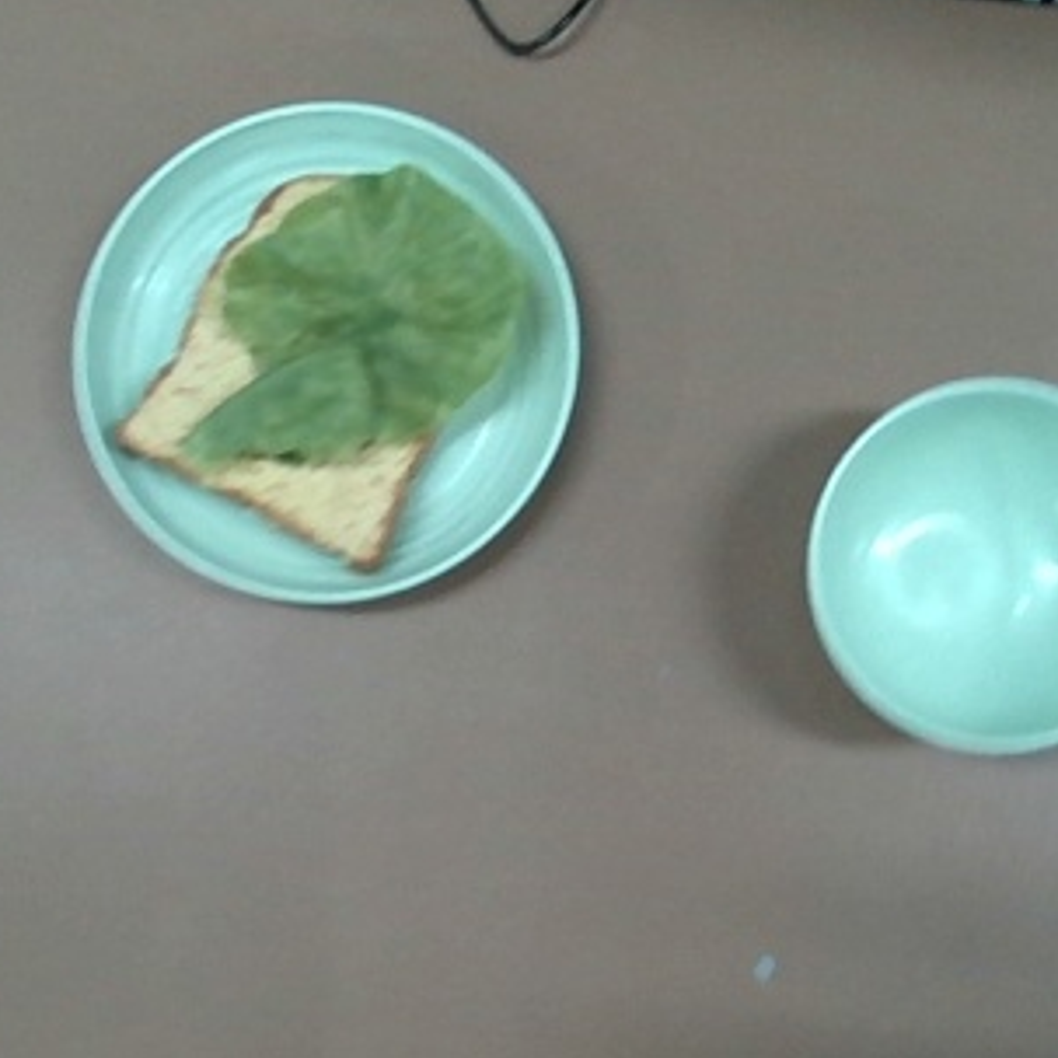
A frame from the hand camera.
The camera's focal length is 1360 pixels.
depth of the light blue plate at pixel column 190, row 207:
54.9 centimeters
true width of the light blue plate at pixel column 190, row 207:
20.0 centimeters
